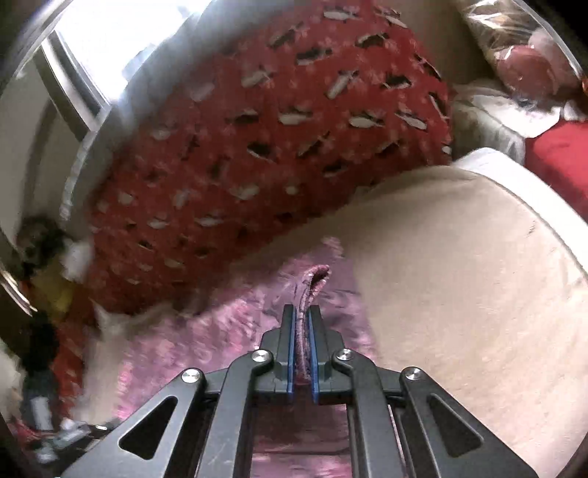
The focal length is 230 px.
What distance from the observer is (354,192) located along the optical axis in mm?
344

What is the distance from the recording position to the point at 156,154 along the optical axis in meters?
0.290

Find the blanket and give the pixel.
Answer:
(349, 301)

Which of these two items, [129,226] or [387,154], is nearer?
[387,154]

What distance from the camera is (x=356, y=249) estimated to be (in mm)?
226

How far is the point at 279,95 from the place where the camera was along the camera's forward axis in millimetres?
252

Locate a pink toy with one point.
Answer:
[533,63]

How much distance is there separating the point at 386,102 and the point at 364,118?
0.142 feet

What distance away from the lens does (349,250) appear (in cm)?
22.9

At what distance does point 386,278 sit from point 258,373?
0.478 ft

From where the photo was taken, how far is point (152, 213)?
0.355 meters

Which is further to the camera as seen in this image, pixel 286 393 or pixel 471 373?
pixel 471 373

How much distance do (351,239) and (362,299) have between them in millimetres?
77

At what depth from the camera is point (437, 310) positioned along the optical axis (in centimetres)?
13.9

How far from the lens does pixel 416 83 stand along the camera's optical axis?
22.7 centimetres

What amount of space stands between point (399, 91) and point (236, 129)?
24.2 cm

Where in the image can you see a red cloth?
(562, 162)

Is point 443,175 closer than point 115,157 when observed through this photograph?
Yes

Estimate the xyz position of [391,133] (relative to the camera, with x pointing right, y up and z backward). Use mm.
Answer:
(140, 171, -281)

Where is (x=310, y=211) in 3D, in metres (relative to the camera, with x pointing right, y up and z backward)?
(0.022, 0.062, -0.365)
